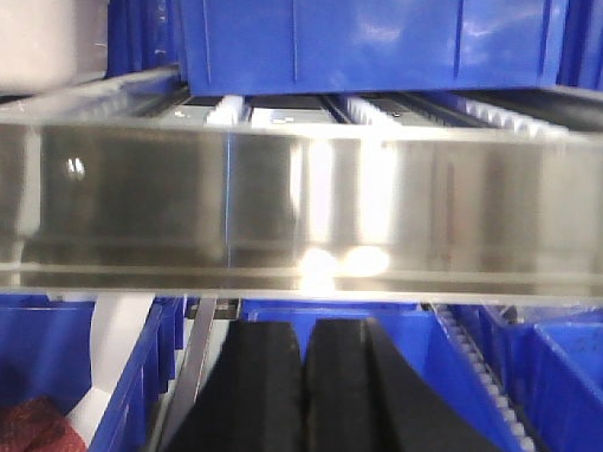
Prompt: Between the rail near (x=297, y=213) and the surface at (x=284, y=65), which is nearer the lens? Use a full sentence.
Response: Measured from the camera, the closer of the surface at (x=284, y=65) and the rail near (x=297, y=213) is the rail near (x=297, y=213).

Prompt: Estimate the depth separation of the surface at (x=498, y=270) relative to the surface at (x=338, y=381). Use a full sentence.
Response: Relative to the surface at (x=338, y=381), the surface at (x=498, y=270) is further back by 23.4 cm.

Prompt: What distance separates the surface at (x=421, y=221) from the camera? Use a full sentence.
Response: The surface at (x=421, y=221) sits 32.0 cm from the camera.

Prompt: Can you tell how far the surface at (x=246, y=140) is from the camera? Use a full sentence.
Response: The surface at (x=246, y=140) is at a depth of 30.2 cm.

Prompt: Between the rail near (x=297, y=213) and the surface at (x=293, y=47), what's the distance? Use a full sentence.
Response: The distance separating the rail near (x=297, y=213) and the surface at (x=293, y=47) is roughly 38.9 cm.

Prompt: Would you say the surface at (x=293, y=47) is behind the surface at (x=503, y=253), depth-wise, from the camera's view?
Response: yes

